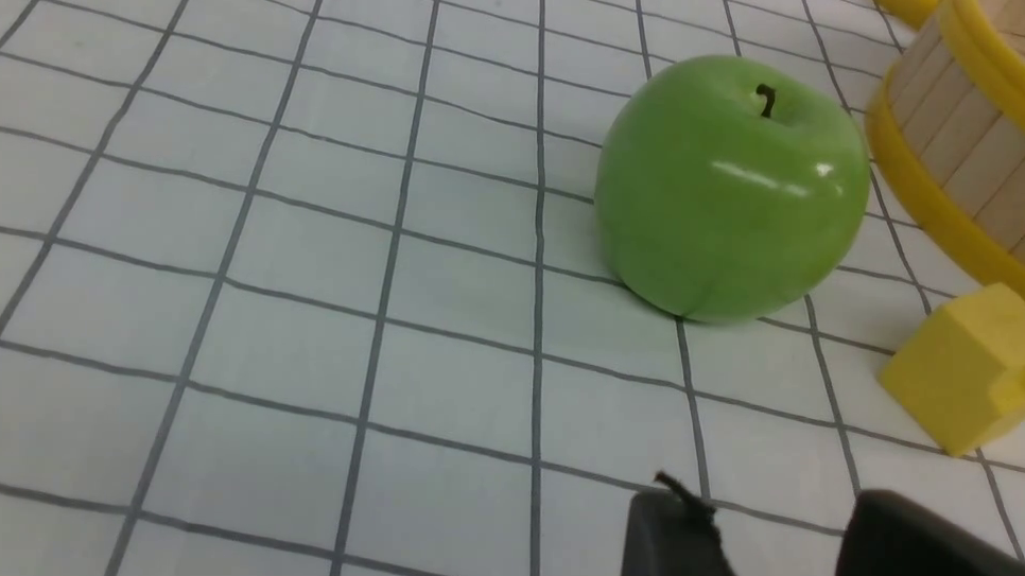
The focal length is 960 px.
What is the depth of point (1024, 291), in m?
0.36
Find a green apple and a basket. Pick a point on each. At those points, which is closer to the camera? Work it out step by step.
Green apple: pixel (734, 156), depth ~ 27.0 cm
Basket: pixel (970, 111), depth ~ 36.3 cm
Depths: 27.0 < 36.3
Closer: green apple
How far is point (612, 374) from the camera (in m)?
0.29
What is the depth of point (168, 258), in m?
0.28
